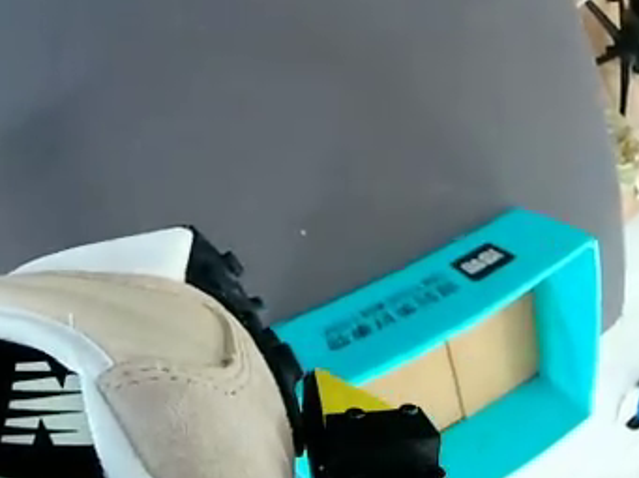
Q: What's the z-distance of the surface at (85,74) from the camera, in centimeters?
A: The camera is 32.5 centimeters from the surface at (85,74).
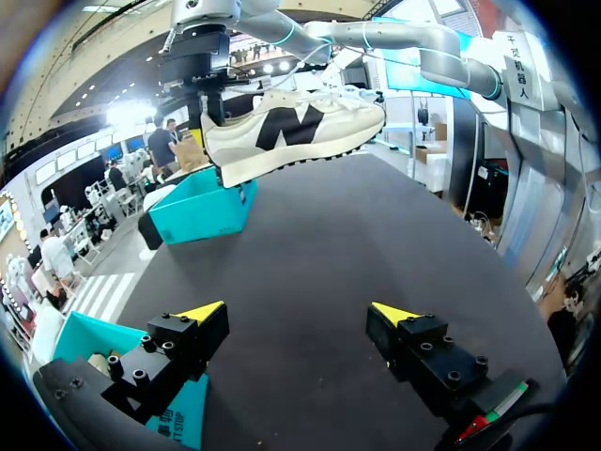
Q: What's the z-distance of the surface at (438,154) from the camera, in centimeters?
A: The camera is 159.8 centimeters from the surface at (438,154).
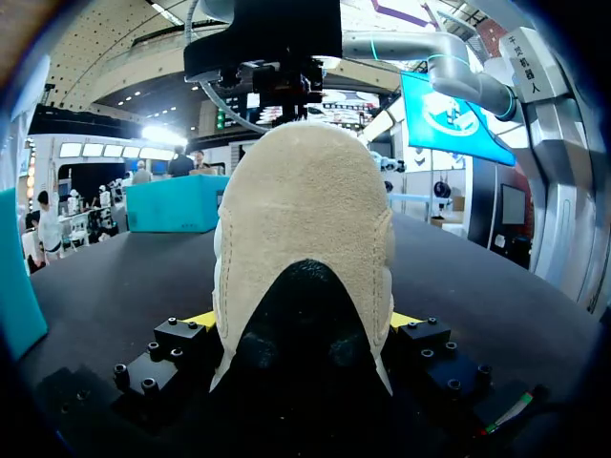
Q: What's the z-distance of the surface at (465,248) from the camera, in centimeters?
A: The camera is 32.0 centimeters from the surface at (465,248).
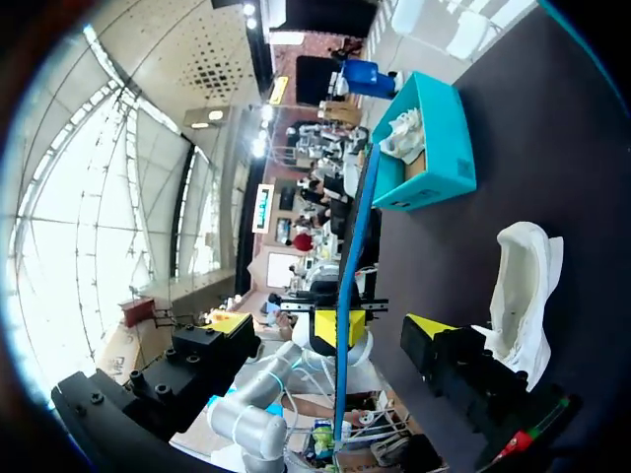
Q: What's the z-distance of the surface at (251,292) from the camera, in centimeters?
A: The camera is 728.0 centimeters from the surface at (251,292).
